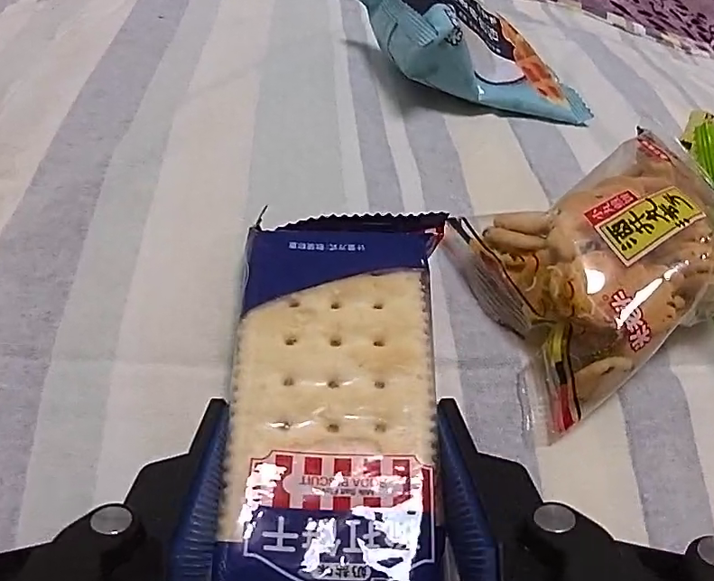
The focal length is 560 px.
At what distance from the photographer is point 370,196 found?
0.19 m

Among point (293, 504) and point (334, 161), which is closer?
point (293, 504)

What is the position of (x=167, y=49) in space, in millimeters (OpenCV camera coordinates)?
(-92, -118, 243)

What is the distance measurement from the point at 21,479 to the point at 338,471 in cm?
7.8

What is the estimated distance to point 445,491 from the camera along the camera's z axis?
101 mm

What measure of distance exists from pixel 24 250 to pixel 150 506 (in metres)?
0.11

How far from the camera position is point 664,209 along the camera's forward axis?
0.470 ft

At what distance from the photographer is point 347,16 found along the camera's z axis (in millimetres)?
292

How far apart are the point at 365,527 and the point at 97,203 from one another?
13.4cm

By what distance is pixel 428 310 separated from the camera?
13.3 cm

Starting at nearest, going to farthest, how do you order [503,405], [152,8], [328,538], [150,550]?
[150,550] → [328,538] → [503,405] → [152,8]

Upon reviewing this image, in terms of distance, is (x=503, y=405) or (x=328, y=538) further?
(x=503, y=405)

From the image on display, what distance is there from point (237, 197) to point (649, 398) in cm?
14.7

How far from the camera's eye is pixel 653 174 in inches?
6.05

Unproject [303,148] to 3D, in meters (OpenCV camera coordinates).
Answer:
(-0.020, -0.052, 0.201)

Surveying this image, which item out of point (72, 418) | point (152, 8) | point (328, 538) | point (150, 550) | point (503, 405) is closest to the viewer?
point (150, 550)

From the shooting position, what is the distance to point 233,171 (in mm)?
187

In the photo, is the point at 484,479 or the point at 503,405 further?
the point at 503,405

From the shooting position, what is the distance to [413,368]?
123 millimetres

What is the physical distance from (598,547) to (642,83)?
0.31 m

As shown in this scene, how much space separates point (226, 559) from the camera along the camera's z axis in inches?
3.62

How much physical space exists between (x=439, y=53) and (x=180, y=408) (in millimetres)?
167

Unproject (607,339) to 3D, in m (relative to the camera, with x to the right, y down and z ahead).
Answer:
(0.064, 0.013, 0.132)
